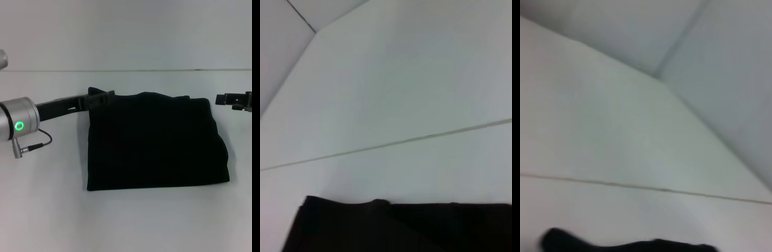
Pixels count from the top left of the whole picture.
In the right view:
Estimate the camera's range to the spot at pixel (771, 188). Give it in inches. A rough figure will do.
35 inches
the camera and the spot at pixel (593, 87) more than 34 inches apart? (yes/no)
no
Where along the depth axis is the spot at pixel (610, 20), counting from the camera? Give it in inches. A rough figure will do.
38 inches
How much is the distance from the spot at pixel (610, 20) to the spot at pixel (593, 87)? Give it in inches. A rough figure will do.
15 inches
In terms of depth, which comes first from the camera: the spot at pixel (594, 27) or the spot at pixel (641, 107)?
the spot at pixel (641, 107)
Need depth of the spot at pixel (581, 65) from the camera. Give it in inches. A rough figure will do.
29 inches
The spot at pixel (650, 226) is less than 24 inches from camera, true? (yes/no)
yes
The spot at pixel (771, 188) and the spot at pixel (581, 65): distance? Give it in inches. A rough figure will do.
23 inches
